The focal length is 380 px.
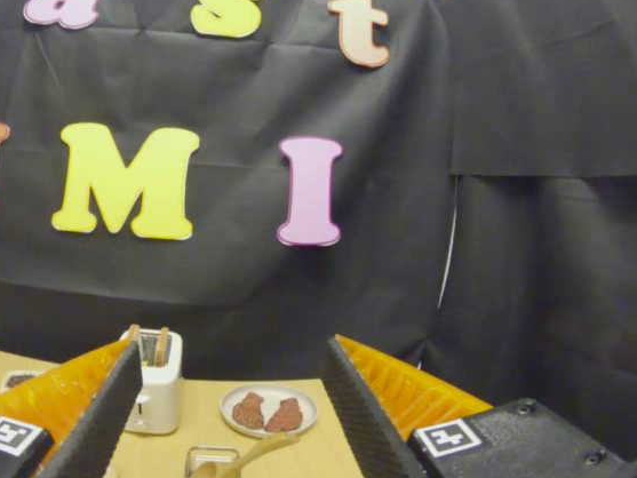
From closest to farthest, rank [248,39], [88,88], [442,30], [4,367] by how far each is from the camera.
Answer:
[4,367] → [88,88] → [248,39] → [442,30]

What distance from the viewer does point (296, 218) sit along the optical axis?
3.048ft

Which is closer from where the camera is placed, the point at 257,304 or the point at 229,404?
the point at 229,404

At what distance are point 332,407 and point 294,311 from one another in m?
0.322

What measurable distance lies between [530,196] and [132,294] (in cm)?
102.4

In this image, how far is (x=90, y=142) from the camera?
740 mm

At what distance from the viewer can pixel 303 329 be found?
98.5cm

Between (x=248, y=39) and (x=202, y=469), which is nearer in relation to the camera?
(x=202, y=469)

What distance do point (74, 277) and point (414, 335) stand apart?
0.964m

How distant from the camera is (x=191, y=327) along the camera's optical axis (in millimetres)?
878

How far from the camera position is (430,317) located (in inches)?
42.17

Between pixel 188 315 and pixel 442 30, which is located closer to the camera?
pixel 188 315

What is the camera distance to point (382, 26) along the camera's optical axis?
38.09 inches

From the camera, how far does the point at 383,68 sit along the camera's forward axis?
38.22 inches

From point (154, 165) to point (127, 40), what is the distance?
0.404m

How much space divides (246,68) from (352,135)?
0.350 meters

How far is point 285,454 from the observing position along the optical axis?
56.6 cm

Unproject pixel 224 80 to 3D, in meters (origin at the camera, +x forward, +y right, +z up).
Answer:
(0.853, -0.228, 0.467)

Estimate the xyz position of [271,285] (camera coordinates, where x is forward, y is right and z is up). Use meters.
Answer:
(0.936, -0.116, -0.136)

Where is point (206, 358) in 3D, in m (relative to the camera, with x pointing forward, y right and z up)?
(0.904, -0.279, -0.368)

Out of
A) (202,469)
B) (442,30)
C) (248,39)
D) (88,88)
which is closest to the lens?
(202,469)

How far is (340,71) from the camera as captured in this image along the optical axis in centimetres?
93.4

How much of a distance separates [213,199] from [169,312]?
1.125 ft
